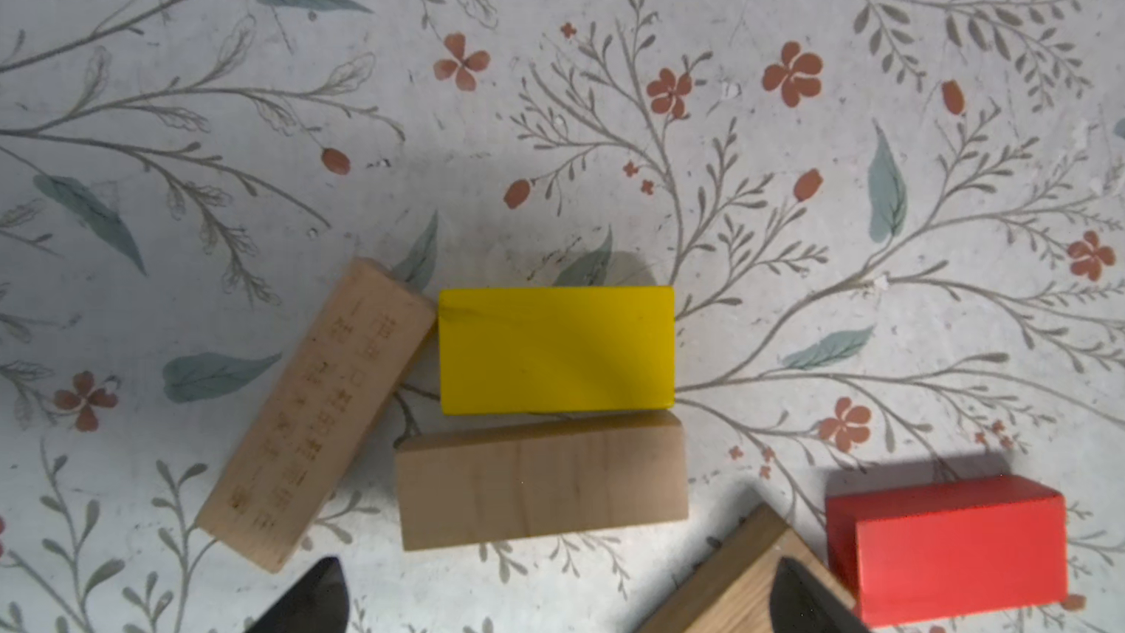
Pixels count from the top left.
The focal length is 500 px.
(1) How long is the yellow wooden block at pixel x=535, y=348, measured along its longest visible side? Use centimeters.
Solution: Approximately 5.9 centimetres.
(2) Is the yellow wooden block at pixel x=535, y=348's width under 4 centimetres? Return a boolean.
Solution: True
